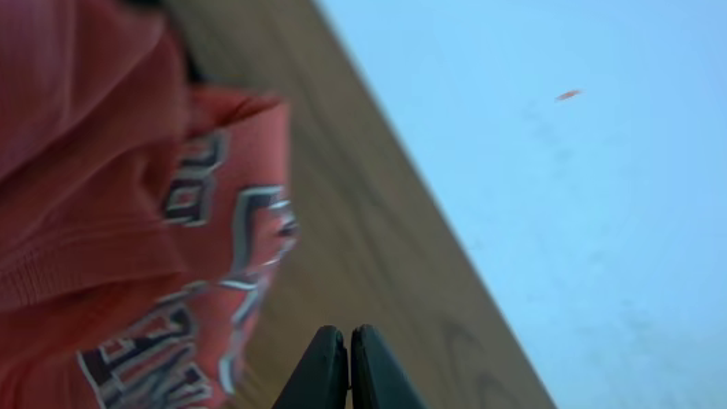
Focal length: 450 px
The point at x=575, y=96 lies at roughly 0.374 m from the camera.
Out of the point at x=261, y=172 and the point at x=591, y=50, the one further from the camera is the point at x=591, y=50.
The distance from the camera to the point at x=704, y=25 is 0.309 m.
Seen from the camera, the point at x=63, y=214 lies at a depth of 0.125 m.
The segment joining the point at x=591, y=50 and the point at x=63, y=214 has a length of 0.367 m.
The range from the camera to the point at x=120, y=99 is 0.132 m.
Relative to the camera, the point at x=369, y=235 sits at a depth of 0.408 m.
